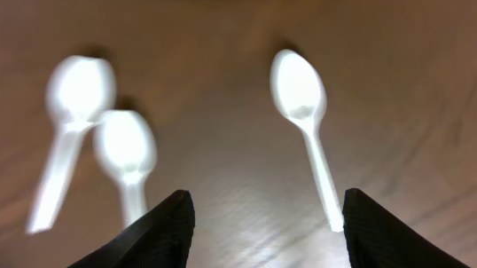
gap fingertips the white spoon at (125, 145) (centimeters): 20.0
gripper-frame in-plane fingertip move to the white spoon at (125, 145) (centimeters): 12.3 to the left, 6.5 down
